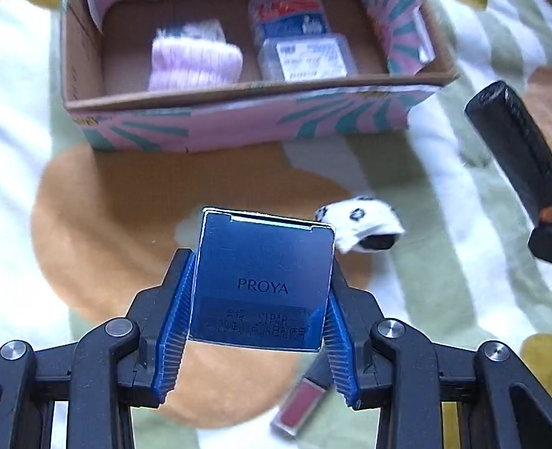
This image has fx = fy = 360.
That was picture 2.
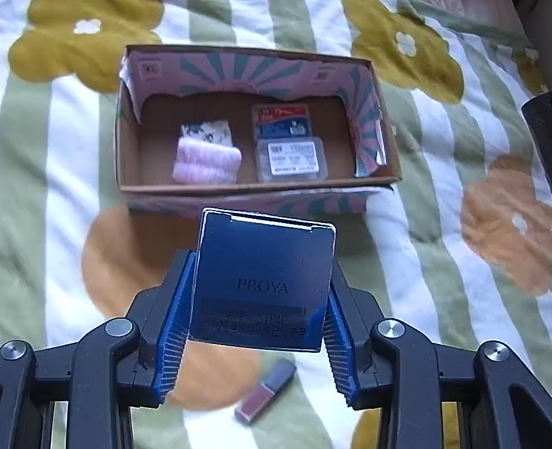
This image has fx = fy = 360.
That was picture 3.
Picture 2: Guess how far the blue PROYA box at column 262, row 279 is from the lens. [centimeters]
10.1
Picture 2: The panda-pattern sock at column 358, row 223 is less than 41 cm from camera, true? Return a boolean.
True
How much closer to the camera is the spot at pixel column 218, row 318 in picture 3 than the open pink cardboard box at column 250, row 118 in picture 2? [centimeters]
17.6
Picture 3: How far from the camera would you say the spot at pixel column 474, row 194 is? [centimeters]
58.1
